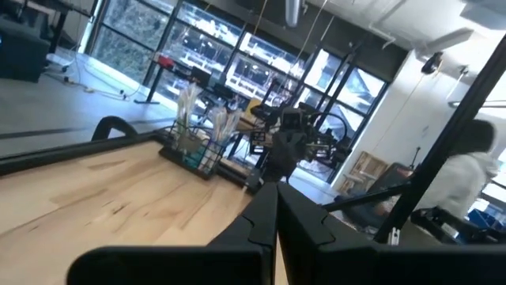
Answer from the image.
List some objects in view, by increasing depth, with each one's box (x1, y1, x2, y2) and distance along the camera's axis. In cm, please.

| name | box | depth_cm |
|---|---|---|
| black office chair | [92, 116, 138, 141] | 64.2 |
| black wire basket | [159, 121, 225, 180] | 64.9 |
| black office chair | [335, 162, 411, 229] | 235.8 |
| black storage box | [0, 14, 50, 82] | 274.0 |
| black computer monitor | [191, 66, 211, 89] | 435.2 |
| wooden crate | [338, 151, 389, 194] | 448.8 |
| black computer monitor | [213, 83, 236, 101] | 449.1 |

